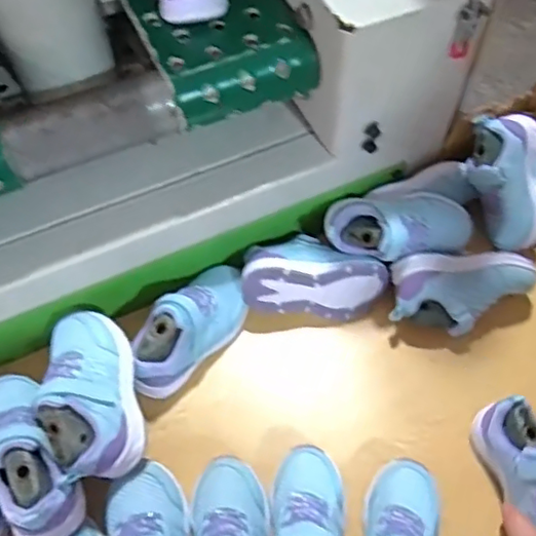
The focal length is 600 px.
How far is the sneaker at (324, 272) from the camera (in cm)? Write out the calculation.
Opposite edges: (242, 267), (386, 286)
Actual size across the view: about 15.8 cm
Apparent size = sqrt((386 - 242)^2 + (286 - 267)^2) = 145 px
Distance = focal length * actual size / apparent size = 600 * 15.8 / 145 = 65.4 cm
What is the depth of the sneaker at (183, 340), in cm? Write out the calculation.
Opposite edges: (135, 374), (240, 276)
Actual size across the view: about 14.7 cm
Apparent size = sqrt((240 - 135)^2 + (374 - 276)^2) = 144 px
Distance = focal length * actual size / apparent size = 600 * 14.7 / 144 = 61.2 cm
